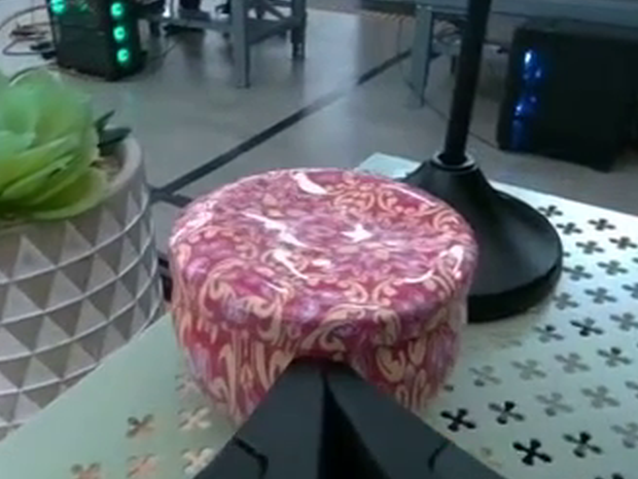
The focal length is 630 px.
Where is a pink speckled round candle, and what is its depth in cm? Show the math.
Position in the image: (321, 256)
Edge pixels: (174, 301), (469, 282)
Span in pixels = sqrt((469 - 174)^2 + (301 - 282)^2) = 296 px
Physical span: about 5.5 cm
Distance from the camera = focal length * physical span / span in pixels = 630 * 5.5 / 296 = 11.7 cm
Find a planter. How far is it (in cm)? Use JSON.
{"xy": [2, 310], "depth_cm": 24.0}
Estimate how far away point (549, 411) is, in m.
0.142
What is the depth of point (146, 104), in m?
3.153
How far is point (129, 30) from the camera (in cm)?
341.5
